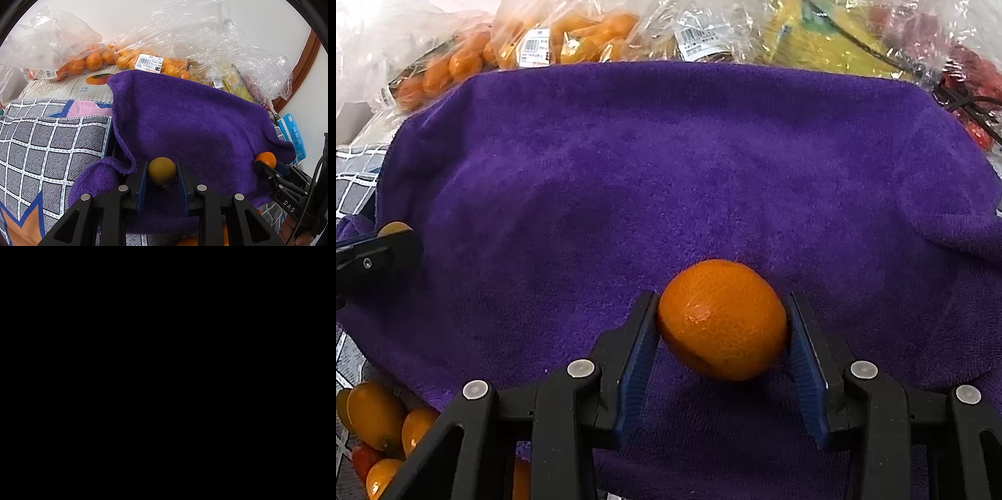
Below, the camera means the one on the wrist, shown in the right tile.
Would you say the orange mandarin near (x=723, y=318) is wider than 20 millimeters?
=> yes
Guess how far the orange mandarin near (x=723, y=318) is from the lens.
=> 0.09 meters
